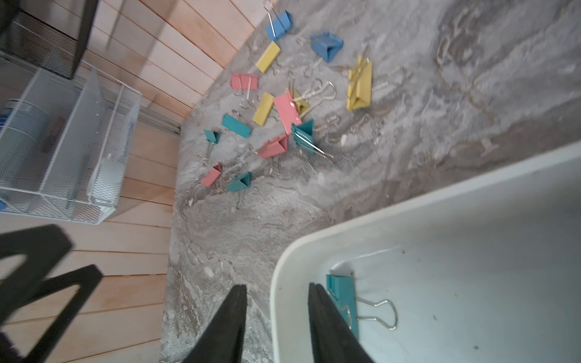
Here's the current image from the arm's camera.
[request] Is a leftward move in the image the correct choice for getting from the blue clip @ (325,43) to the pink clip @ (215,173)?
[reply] yes
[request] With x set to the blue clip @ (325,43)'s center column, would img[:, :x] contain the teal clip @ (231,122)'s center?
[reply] yes
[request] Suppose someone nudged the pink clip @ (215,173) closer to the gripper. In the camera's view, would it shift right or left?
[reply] right
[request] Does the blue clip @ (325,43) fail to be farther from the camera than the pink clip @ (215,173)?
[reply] yes
